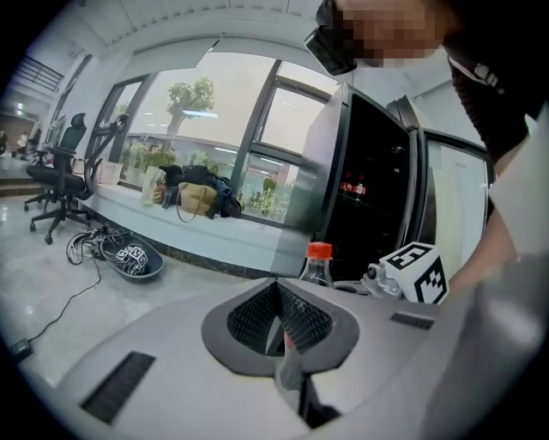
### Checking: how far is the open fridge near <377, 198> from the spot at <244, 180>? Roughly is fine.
102 centimeters.

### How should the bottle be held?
Upright, with a gentle but firm grip

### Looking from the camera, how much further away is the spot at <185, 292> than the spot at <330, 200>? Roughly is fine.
28 centimeters.

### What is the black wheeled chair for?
Sitting, usually at a desk

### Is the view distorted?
Yes, by a fisheye-style wide lens

